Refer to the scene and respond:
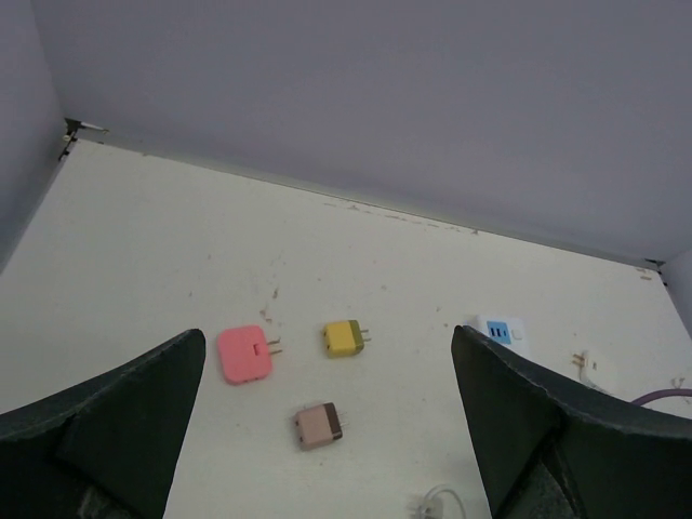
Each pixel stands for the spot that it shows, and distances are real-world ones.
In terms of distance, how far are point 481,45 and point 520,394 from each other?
553 mm

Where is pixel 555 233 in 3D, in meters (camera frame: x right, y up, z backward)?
(0.406, 0.060, -0.842)

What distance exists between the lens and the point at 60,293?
478mm

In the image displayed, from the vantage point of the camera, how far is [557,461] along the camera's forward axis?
0.248ft

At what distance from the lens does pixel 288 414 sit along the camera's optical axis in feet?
1.59

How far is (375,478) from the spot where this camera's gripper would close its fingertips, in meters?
0.40

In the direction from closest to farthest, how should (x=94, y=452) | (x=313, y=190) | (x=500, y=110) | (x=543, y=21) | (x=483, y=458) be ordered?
1. (x=94, y=452)
2. (x=483, y=458)
3. (x=543, y=21)
4. (x=500, y=110)
5. (x=313, y=190)

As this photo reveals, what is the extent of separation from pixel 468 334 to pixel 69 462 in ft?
0.34

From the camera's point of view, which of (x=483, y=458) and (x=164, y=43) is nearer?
(x=483, y=458)

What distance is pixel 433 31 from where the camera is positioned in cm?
52.0

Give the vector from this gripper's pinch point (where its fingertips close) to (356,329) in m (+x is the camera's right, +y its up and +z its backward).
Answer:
(0.012, -0.061, -0.398)

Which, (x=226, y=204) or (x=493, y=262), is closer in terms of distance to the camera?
(x=226, y=204)

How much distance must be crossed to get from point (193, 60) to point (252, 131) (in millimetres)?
127

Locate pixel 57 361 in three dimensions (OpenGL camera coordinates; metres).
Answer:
(-0.311, -0.104, -0.439)

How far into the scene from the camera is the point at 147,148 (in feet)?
2.11

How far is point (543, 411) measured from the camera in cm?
8.1

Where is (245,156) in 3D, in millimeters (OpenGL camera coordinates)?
(-174, 174, -686)

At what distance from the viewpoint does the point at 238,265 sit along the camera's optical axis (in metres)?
0.57

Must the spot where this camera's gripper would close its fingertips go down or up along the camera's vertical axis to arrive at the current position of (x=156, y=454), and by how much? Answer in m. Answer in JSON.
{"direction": "down", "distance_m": 0.025}

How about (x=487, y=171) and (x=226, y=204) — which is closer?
(x=226, y=204)

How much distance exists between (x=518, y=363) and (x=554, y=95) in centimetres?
60.3

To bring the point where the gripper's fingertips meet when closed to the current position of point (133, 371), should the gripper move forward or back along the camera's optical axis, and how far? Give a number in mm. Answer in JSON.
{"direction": "back", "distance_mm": 47}

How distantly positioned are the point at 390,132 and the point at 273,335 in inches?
13.81

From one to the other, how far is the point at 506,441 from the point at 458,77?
56.5 centimetres

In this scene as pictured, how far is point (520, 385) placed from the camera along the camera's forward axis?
3.60 inches

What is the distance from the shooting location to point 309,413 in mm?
467

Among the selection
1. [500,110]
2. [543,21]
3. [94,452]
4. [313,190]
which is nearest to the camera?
[94,452]
